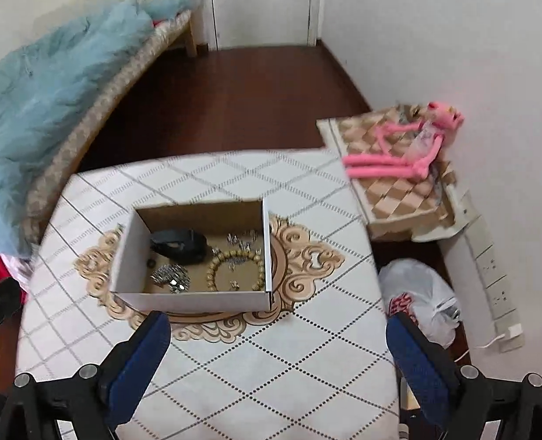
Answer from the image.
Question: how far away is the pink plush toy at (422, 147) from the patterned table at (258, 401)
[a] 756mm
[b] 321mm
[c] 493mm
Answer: a

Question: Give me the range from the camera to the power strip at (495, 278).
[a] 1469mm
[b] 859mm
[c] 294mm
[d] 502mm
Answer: d

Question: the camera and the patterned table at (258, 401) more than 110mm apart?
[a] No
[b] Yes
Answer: b

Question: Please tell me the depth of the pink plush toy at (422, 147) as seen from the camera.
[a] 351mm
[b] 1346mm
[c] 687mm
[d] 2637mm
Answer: c

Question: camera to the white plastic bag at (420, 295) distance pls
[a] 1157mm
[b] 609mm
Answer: b

